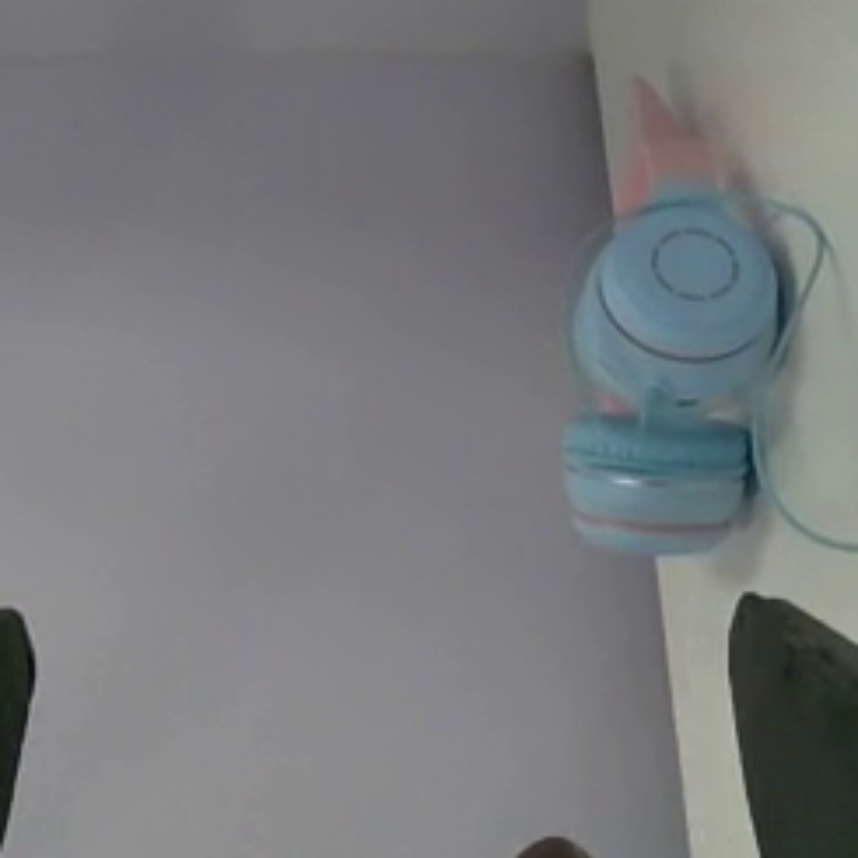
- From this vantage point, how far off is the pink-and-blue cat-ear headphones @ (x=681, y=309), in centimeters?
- 52.1 centimeters.
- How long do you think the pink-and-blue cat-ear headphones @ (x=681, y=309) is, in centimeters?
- 14.9 centimeters.
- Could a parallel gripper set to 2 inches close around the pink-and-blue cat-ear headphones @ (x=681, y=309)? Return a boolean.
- False
